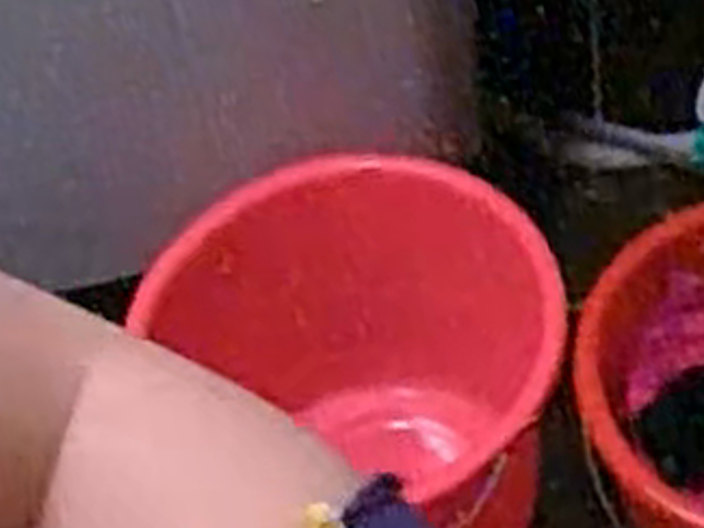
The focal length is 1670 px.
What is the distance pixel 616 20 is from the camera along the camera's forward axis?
1.77m

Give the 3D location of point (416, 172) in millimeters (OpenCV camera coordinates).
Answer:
(58, -82, 1502)

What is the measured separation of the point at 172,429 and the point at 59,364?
3.1 cm

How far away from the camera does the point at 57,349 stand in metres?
0.39

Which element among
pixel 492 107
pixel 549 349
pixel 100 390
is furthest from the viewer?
pixel 492 107

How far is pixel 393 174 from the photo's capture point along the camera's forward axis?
1505 millimetres

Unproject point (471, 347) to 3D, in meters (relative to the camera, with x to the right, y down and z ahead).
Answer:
(0.104, 0.073, 1.468)

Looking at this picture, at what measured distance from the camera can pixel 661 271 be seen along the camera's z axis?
1.54 metres

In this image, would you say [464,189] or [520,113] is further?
[520,113]

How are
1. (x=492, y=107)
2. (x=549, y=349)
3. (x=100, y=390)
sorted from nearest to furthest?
1. (x=100, y=390)
2. (x=549, y=349)
3. (x=492, y=107)

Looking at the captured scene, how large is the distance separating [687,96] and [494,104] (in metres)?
0.21

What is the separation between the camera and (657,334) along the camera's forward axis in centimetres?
155.3

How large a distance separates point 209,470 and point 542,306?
1098 mm

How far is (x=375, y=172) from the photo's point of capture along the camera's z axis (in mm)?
1507

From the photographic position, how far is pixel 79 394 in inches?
15.22

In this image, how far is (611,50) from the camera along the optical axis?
5.907ft

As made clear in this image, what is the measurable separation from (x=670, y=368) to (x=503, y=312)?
0.19 meters

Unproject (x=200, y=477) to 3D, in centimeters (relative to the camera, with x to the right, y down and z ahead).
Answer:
(-3.5, 5.0, 40.0)

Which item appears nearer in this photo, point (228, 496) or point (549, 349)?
point (228, 496)

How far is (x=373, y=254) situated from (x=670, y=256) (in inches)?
11.00

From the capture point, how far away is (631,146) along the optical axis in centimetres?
188.0

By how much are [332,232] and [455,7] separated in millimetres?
292

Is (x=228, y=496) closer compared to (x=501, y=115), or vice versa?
(x=228, y=496)
